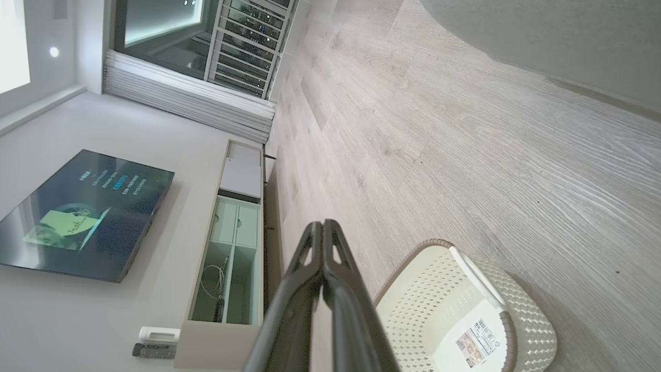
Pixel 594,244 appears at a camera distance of 394 mm.
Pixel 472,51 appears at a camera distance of 698 mm.
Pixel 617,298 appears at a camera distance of 357 mm.
